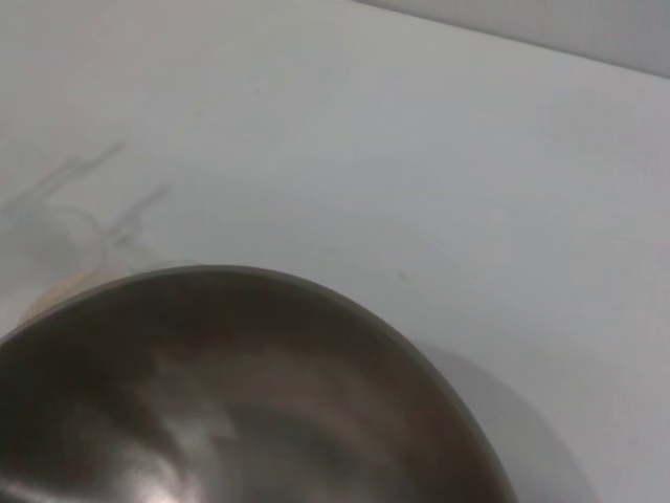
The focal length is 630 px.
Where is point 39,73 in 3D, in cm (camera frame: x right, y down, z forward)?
(-20.1, -11.9, 42.5)

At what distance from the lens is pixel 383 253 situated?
1.008 feet

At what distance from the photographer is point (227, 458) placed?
0.251 meters

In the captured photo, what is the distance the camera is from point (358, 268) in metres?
0.304

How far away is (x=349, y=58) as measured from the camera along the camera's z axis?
39.7cm

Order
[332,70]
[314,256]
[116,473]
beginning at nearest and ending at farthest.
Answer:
[116,473] → [314,256] → [332,70]

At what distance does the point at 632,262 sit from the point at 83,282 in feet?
0.861

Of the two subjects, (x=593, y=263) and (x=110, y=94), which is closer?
(x=593, y=263)

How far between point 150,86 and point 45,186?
0.300 ft

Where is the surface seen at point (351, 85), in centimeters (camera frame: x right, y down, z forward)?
(0.5, -10.1, 38.2)

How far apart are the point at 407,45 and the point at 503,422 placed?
24.5 cm

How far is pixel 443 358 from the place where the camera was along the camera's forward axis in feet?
0.895

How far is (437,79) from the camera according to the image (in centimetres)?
37.6

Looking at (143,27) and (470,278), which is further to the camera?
(143,27)

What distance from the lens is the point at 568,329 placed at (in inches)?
10.78

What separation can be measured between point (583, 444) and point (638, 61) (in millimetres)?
230

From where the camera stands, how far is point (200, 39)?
42.5 centimetres

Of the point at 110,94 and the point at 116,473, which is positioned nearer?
the point at 116,473

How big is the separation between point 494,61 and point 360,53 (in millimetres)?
82

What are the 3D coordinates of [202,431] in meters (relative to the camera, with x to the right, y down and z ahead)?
(-0.055, 0.071, 0.253)

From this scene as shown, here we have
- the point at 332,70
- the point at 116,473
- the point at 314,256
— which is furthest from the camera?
the point at 332,70

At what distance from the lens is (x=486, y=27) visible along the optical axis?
40.0cm

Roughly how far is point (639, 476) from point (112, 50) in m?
0.393
